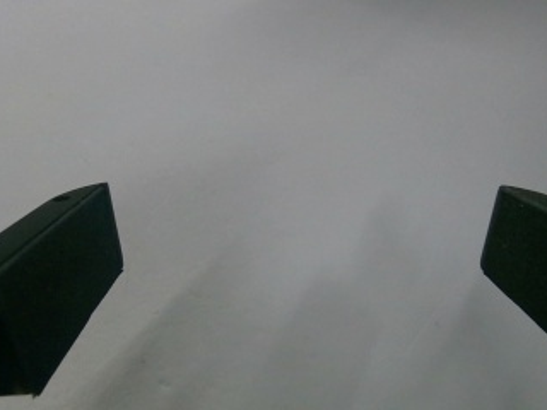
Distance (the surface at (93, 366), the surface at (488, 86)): 21 cm
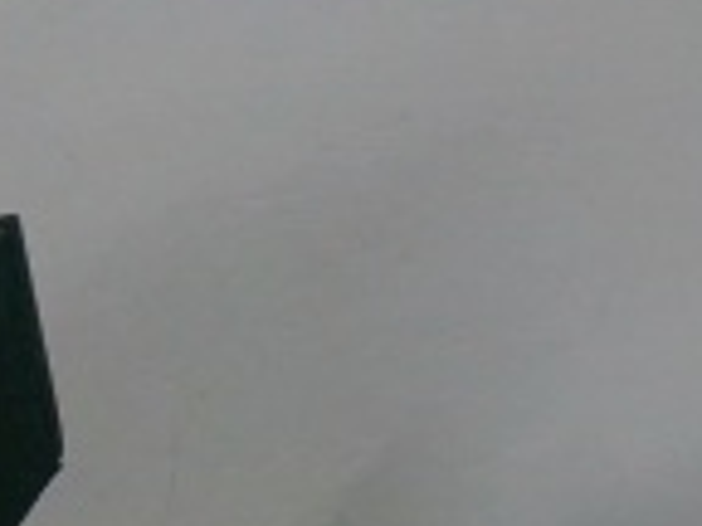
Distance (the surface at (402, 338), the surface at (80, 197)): 6 cm
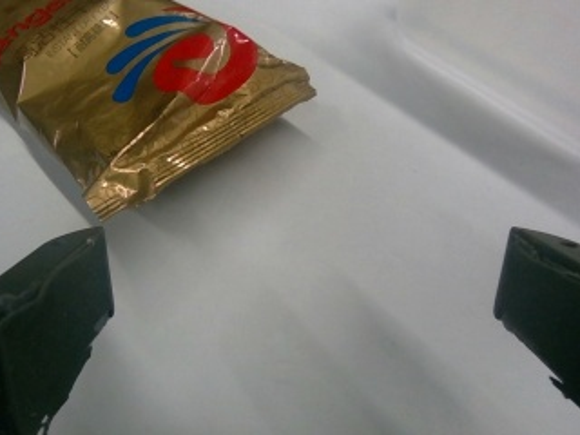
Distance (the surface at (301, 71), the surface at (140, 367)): 12 cm
